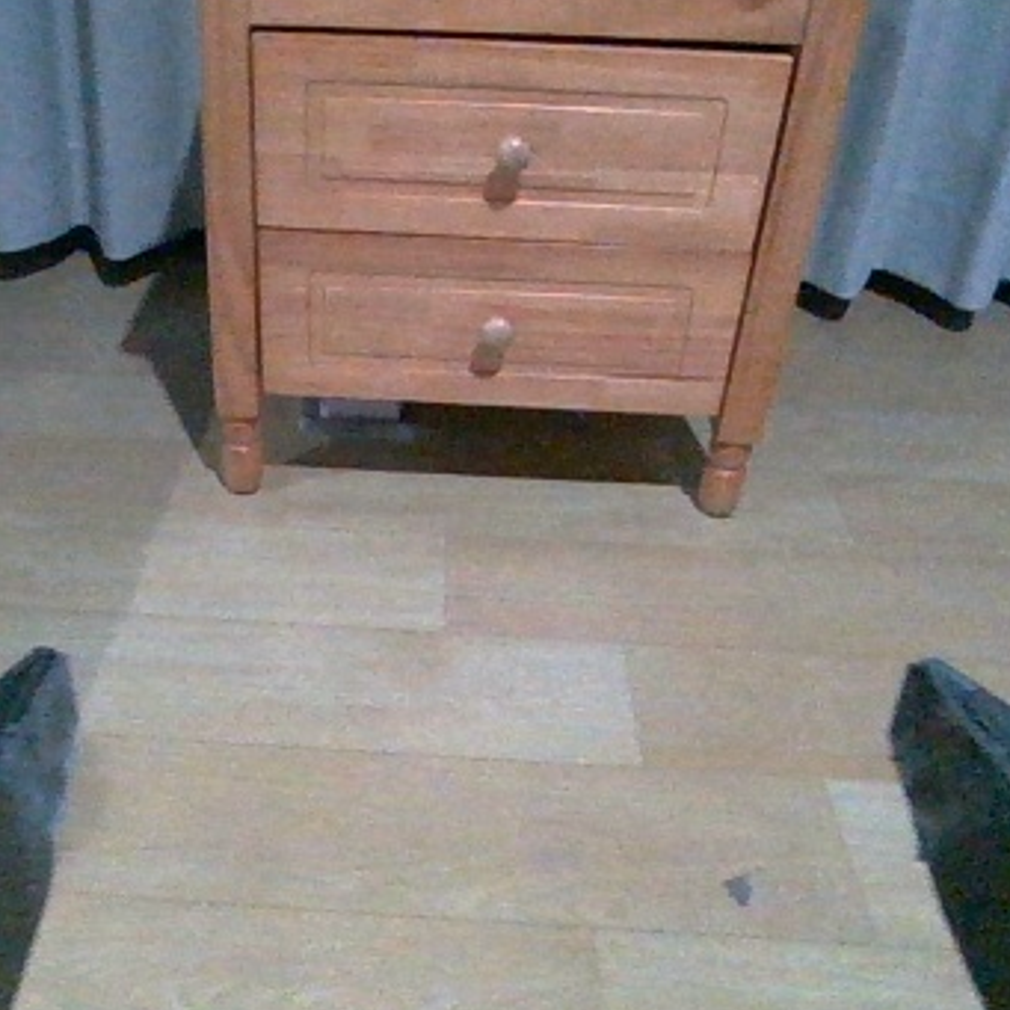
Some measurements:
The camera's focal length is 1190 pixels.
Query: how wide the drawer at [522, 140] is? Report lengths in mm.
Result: 139 millimetres
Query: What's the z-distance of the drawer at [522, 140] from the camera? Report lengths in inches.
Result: 33.2 inches
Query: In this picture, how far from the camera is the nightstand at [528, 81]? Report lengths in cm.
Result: 82.4 centimetres
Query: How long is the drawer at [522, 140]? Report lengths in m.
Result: 0.367 metres
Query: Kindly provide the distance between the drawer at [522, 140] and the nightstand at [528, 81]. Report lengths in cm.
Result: 4.1 centimetres
